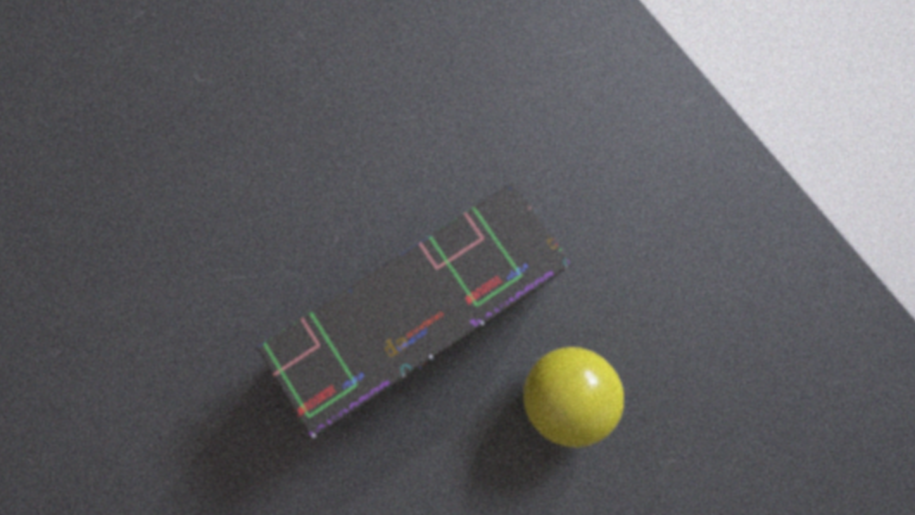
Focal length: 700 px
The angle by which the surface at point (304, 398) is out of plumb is 90°.
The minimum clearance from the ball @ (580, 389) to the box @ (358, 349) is 1 inch.
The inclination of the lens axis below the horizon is 78°.
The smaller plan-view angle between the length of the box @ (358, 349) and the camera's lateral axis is 34°.
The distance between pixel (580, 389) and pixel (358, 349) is 4 inches.
